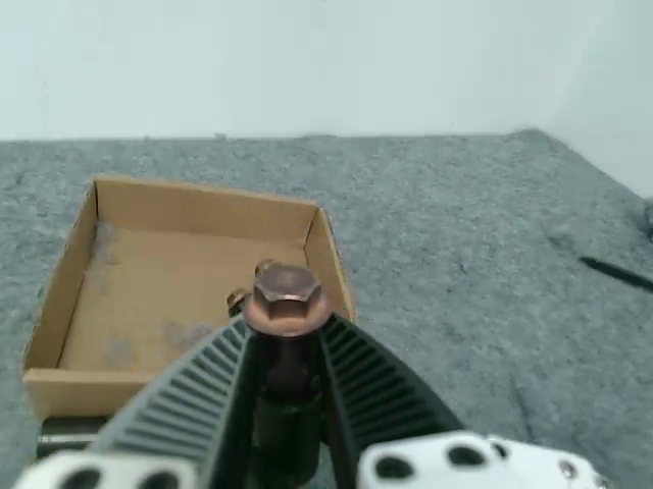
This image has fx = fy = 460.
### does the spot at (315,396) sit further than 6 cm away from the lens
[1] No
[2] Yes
2

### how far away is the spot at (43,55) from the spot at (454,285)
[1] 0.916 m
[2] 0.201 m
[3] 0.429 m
3

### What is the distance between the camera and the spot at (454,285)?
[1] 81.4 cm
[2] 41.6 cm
2

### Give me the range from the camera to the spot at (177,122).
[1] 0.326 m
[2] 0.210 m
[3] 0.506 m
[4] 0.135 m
3

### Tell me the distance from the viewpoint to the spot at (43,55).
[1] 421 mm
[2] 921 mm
1

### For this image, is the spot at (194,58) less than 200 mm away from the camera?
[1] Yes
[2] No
2

